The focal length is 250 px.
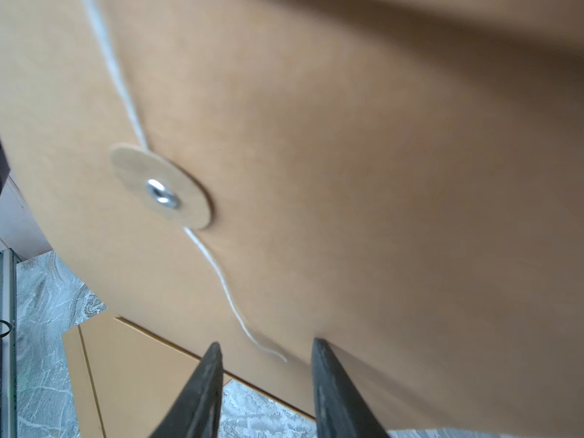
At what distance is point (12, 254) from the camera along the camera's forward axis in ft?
1.633

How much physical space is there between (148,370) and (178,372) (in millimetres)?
50

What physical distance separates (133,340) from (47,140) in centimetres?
46.0

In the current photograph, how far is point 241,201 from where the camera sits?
0.206 feet

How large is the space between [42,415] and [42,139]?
0.483m

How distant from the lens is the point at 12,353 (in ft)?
1.221

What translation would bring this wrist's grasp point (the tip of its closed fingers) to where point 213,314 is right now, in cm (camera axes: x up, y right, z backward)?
(0.6, -3.1, -2.1)

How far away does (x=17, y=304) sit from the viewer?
1.402 feet

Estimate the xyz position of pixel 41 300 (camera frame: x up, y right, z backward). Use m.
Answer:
(-0.150, -0.494, -0.441)

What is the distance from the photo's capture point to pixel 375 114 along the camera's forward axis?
44 millimetres

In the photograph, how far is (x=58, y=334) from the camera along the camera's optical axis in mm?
404

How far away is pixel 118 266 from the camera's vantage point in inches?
4.62

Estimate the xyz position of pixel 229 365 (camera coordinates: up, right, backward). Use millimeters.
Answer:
(-85, -40, -151)

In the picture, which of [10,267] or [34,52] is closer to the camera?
[34,52]

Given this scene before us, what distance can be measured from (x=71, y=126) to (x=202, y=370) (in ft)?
0.255

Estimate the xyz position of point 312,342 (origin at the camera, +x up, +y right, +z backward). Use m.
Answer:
(-0.047, 0.008, -0.102)

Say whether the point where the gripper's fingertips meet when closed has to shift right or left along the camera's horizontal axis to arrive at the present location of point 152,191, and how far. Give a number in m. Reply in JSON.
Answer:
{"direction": "left", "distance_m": 0.034}

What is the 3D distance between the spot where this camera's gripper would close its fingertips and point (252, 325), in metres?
0.018

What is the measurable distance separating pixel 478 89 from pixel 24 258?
827mm

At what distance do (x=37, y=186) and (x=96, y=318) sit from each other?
464mm

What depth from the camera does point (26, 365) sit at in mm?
366

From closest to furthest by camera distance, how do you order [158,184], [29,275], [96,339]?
[158,184] < [96,339] < [29,275]

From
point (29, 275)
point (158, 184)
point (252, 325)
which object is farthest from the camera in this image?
point (29, 275)

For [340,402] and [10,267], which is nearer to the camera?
[340,402]

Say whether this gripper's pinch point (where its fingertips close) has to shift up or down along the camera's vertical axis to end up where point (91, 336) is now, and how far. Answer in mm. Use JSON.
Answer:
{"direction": "down", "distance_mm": 147}

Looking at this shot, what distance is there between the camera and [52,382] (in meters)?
0.357

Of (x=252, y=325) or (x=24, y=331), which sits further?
(x=24, y=331)
